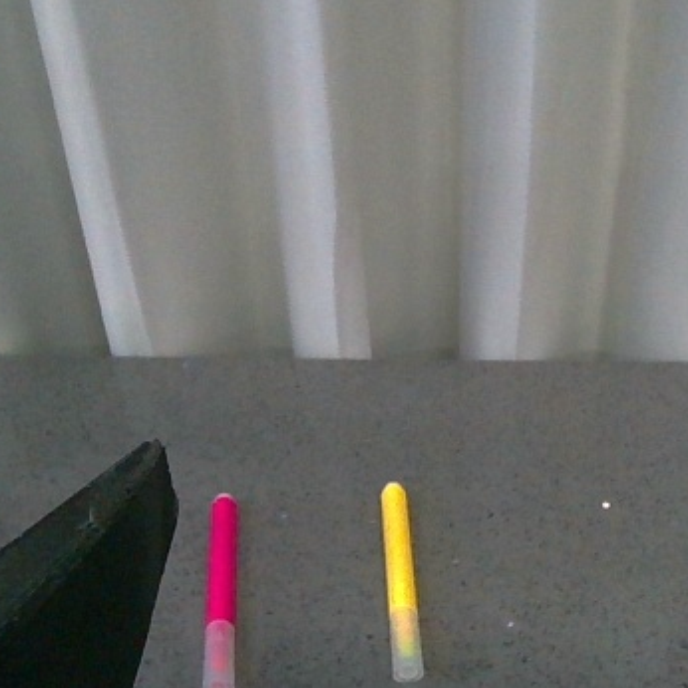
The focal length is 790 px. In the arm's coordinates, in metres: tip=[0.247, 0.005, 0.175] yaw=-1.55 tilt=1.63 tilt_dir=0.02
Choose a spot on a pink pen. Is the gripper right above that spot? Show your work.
Pink pen: pixel (217, 591)
Spot straight below the gripper: below the image
Error right in the image: about -0.126 m
Error up in the image: about 0.230 m
Image right, in the arm's axes = (cos(yaw), sin(yaw)) = (cos(-1.55), sin(-1.55)) = (0.021, -1.000)
Image up, in the arm's axes = (-sin(yaw), cos(yaw)) = (1.000, 0.021)
Move = error right * image right + error up * image up = -0.126 * (0.021, -1.000) + 0.230 * (1.000, 0.021) = (0.227, 0.131) m
Goal = tip + move = (0.247, 0.005) + (0.227, 0.131) = (0.474, 0.136) m
Distance to move = sqrt(0.227^2 + 0.131^2) = 0.262 m
Lined up (within 0.02 m)? 0.262 >= 0.02, so no
